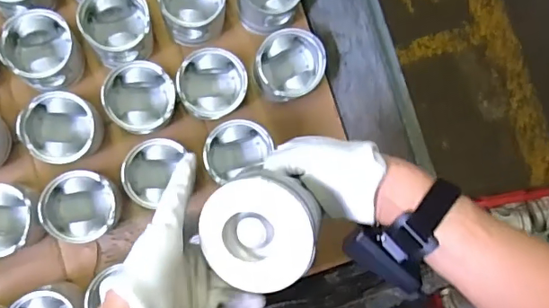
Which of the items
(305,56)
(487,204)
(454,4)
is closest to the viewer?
(305,56)

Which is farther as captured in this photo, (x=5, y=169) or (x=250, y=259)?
(x=5, y=169)

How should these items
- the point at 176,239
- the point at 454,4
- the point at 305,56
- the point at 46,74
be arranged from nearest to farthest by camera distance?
the point at 176,239 → the point at 46,74 → the point at 305,56 → the point at 454,4

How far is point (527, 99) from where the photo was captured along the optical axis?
1.355 metres

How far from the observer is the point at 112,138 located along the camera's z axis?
0.710 m

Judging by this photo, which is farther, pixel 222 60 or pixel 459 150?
pixel 459 150

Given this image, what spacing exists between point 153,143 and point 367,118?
291 millimetres

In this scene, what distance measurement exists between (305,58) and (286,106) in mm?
77

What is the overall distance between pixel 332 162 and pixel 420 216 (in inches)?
3.20

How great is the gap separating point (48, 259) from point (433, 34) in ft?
3.600

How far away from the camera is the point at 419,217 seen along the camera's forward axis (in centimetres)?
39.8

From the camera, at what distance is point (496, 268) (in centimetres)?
36.6

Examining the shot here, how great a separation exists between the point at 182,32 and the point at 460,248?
0.489 metres

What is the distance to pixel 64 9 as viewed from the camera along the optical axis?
72.0 centimetres

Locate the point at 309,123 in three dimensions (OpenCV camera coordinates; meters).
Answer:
(0.052, -0.047, 0.767)

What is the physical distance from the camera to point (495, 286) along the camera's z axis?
367 millimetres

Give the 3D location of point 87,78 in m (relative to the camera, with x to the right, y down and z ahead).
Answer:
(-0.271, -0.109, 0.707)

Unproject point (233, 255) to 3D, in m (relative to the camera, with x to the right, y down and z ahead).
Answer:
(-0.035, 0.083, 0.411)

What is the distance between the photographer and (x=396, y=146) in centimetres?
63.3

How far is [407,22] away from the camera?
4.414 ft

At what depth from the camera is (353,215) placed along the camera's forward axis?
43.2 centimetres

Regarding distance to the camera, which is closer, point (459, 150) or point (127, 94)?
point (127, 94)

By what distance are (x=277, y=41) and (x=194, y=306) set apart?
0.397m
